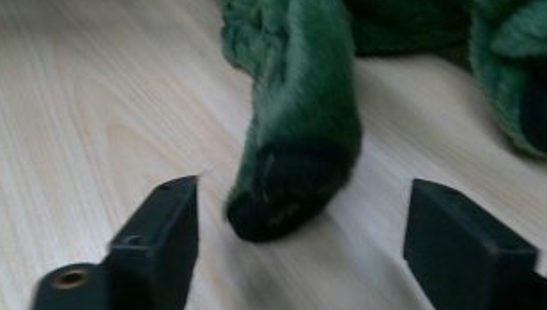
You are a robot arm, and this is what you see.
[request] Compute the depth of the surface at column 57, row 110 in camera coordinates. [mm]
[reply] 179mm
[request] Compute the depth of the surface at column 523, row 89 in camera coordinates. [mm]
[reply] 118mm
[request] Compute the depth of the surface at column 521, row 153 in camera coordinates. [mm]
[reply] 131mm
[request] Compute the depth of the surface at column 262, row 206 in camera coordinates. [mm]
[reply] 111mm
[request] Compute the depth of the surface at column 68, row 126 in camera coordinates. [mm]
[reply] 172mm
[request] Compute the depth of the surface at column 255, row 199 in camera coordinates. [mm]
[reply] 109mm
